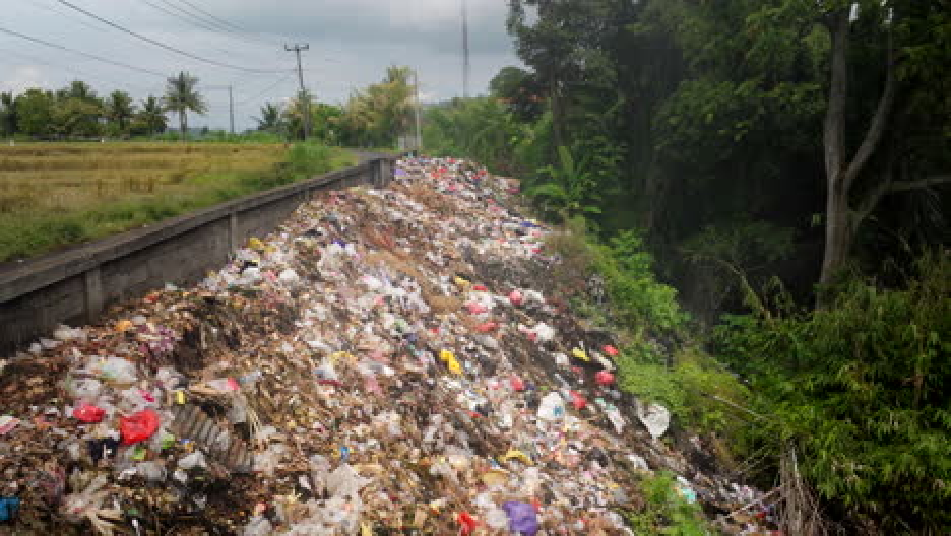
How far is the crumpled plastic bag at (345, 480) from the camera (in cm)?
299.4
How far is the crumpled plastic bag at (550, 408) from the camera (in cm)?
484.8
